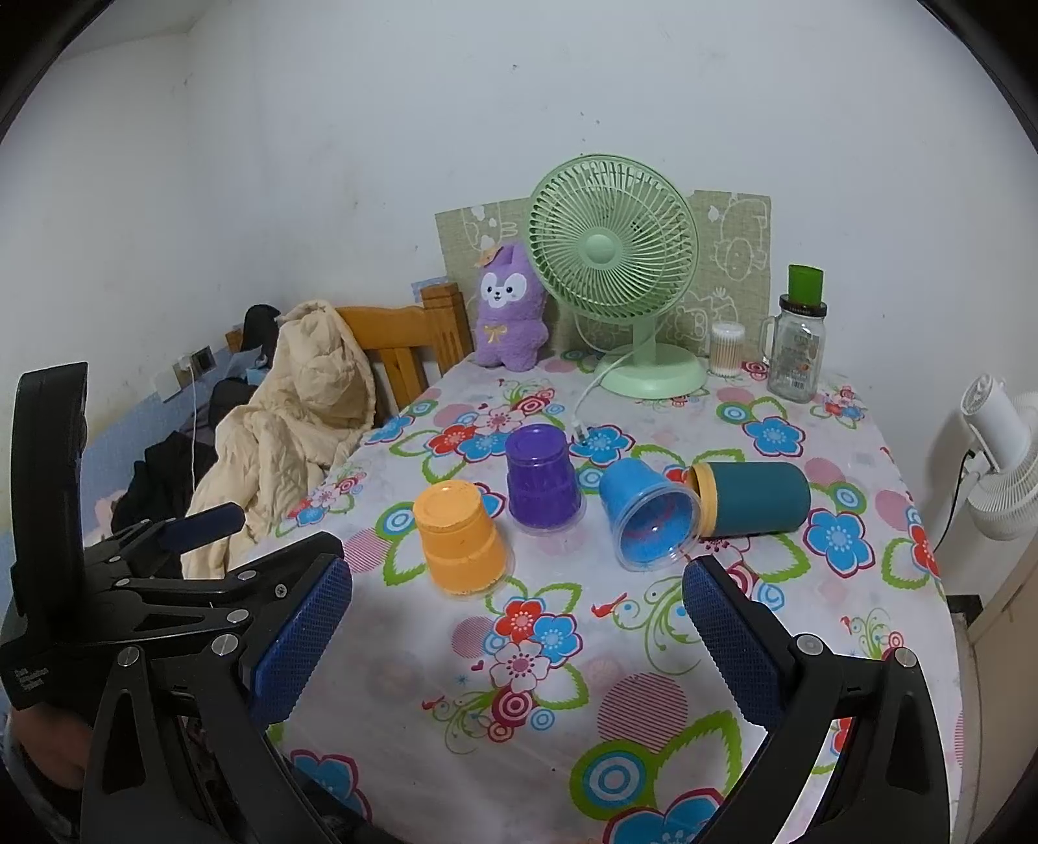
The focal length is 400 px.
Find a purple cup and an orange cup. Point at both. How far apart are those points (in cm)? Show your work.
Purple cup: pixel (545, 499), depth ≈ 33.7 cm
Orange cup: pixel (466, 555), depth ≈ 28.6 cm
Gap in the image plane ≈ 7.1 cm
Depth gap = 33.7 − 28.6 = 5.1 cm
Straight-line distance = √(gap in the image plane² + depth gap²) = √(7.1² + 5.1²) = 8.7 cm
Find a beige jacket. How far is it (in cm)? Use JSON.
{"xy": [311, 411], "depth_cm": 78.9}
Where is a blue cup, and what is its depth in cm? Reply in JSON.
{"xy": [639, 502], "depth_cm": 26.9}
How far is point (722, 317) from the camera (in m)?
0.575
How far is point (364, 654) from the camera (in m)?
0.268
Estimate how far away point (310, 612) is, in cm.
8.1
